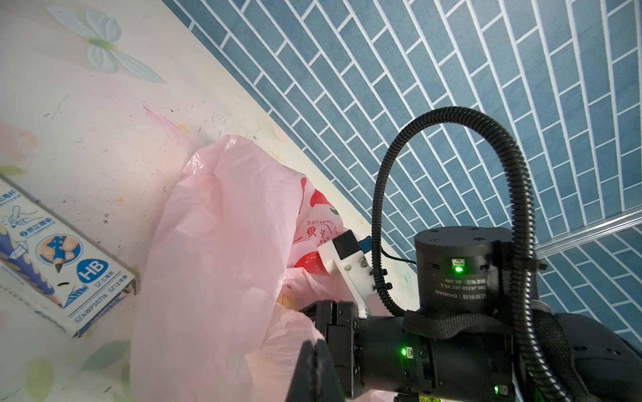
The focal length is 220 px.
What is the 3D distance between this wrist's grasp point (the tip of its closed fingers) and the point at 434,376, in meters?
0.095

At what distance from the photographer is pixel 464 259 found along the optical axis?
0.131m

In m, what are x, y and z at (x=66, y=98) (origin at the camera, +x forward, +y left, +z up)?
(0.227, 0.249, 0.111)

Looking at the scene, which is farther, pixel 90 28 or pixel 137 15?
pixel 137 15

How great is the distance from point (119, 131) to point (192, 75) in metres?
0.204

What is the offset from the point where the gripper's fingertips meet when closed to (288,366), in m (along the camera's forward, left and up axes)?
(0.049, 0.017, -0.040)

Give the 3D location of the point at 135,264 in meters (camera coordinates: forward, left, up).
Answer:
(0.205, 0.163, -0.041)

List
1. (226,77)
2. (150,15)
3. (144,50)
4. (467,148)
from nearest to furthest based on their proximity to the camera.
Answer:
(144,50) < (150,15) < (226,77) < (467,148)

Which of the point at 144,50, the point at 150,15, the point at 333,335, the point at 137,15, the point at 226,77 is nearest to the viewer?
the point at 333,335

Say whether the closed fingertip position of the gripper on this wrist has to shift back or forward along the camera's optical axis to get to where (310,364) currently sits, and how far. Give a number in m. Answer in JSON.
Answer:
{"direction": "back", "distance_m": 0.017}

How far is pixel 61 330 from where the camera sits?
0.510 ft

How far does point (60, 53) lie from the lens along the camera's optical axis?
0.244 metres

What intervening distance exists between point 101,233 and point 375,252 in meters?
0.237

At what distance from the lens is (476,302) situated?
0.130 meters

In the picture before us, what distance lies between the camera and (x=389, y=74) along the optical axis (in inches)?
19.42

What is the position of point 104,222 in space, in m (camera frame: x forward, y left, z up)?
(0.202, 0.189, -0.005)

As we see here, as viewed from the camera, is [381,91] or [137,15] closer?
[137,15]

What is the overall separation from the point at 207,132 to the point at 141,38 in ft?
0.533

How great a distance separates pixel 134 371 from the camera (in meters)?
0.165

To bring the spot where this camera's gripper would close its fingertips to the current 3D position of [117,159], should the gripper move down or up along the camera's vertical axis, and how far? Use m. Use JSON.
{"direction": "up", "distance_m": 0.106}

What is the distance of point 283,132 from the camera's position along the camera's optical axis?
0.558 meters

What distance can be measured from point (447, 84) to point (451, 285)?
1.696 feet

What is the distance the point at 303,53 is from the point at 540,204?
2.519ft

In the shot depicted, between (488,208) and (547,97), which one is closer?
(547,97)

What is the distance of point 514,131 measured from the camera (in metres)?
0.539

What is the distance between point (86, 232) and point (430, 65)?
60.5cm

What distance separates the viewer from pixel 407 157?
60.8 centimetres
